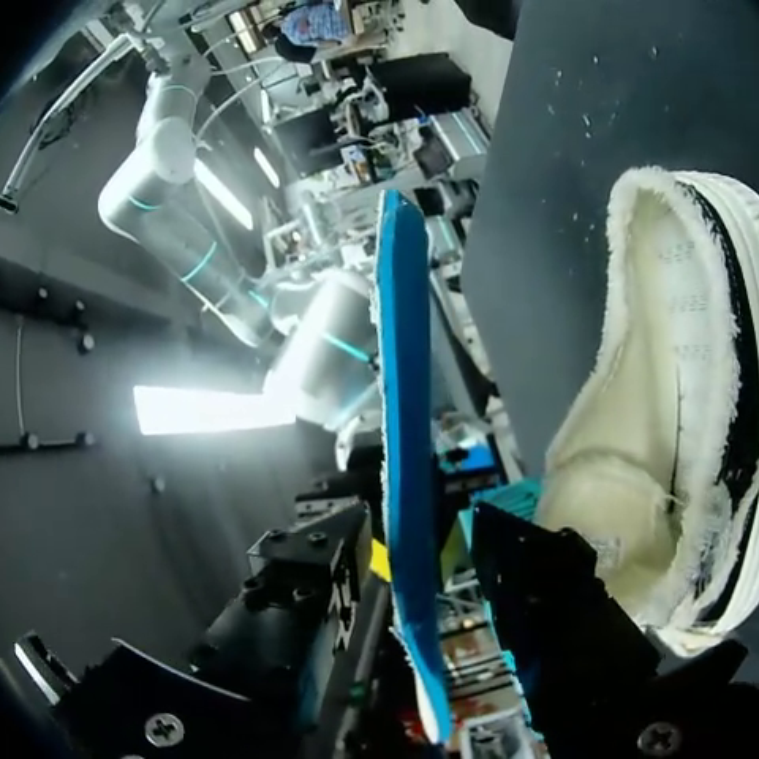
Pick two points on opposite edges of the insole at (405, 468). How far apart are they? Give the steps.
Actual size ≈ 1.2 cm
Edges: (383, 469), (434, 467)
Apparent size = sqrt((434 - 383)^2 + (469 - 467)^2) = 51 px
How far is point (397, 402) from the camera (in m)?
0.071
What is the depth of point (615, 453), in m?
0.132
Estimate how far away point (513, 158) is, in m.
0.242
